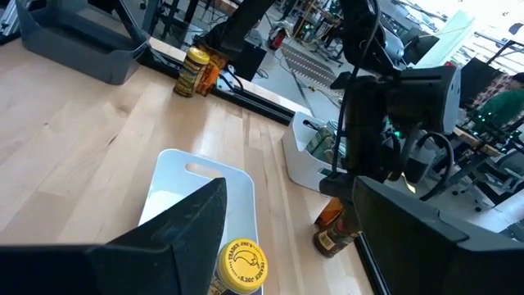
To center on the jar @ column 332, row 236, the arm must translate right.
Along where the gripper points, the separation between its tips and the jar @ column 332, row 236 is 27 centimeters.
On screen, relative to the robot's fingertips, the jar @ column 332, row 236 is lower.
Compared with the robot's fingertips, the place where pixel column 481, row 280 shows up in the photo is lower.
